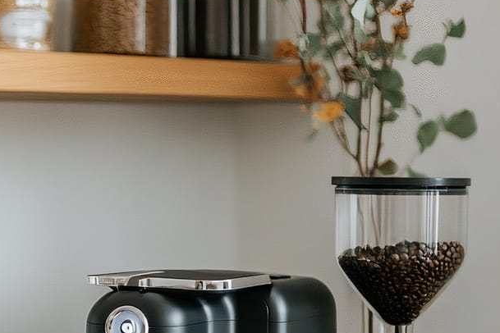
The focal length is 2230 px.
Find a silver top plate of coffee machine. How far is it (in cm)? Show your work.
Pixel: (183, 280)
Edges: (90, 280), (271, 280)
Span in pixels = 271 - 90 = 181 px
Physical span ~ 16.9 cm
Depth = focal length * physical span / span in pixels = 2230 * 16.9 / 181 = 208.2 cm
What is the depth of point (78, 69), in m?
2.267
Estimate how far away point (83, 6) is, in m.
2.351
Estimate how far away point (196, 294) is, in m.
2.096
